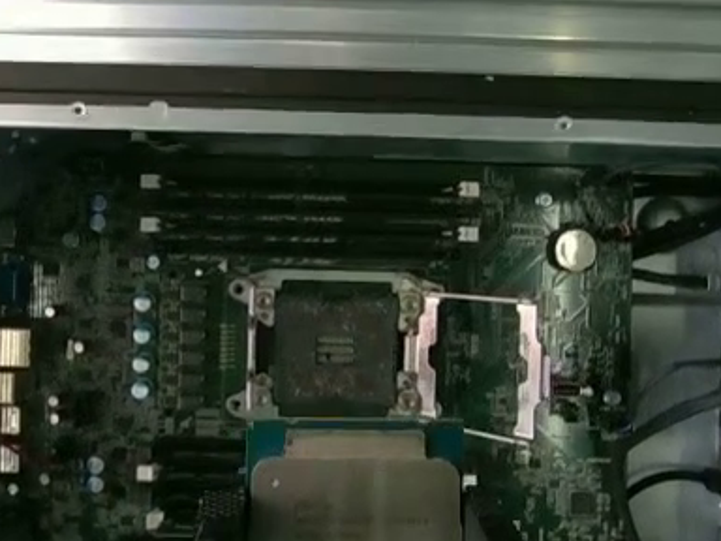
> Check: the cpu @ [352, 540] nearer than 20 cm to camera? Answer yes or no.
Yes.
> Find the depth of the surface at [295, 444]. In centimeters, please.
Around 16 cm.
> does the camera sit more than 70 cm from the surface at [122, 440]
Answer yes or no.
No.
